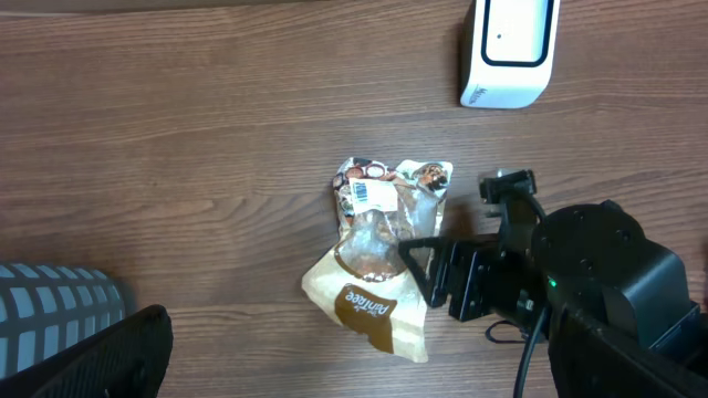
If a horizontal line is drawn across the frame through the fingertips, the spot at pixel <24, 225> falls above it.
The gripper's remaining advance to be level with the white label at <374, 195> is 284 millimetres.
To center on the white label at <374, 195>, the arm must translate right.
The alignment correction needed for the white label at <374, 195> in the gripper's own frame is 20 millimetres right and 95 millimetres down.
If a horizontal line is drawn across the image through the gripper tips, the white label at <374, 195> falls above it.
